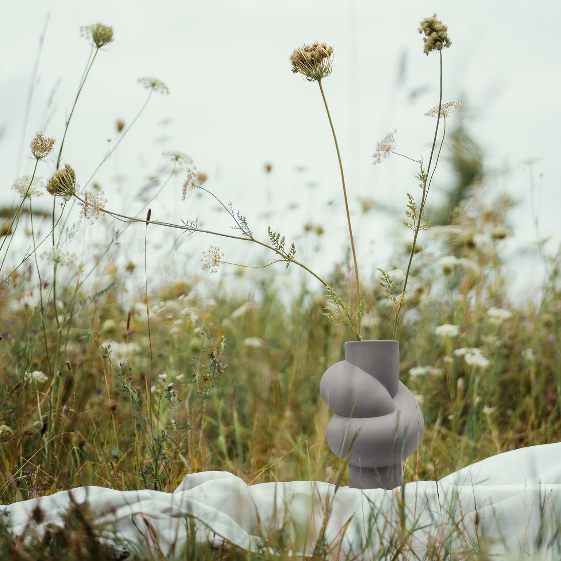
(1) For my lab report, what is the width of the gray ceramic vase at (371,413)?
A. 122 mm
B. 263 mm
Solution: A
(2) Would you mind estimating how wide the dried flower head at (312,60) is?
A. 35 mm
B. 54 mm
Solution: B
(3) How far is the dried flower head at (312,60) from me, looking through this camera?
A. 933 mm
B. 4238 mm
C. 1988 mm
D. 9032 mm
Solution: A
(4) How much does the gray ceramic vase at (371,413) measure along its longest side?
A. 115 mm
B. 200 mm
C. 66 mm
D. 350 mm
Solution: B
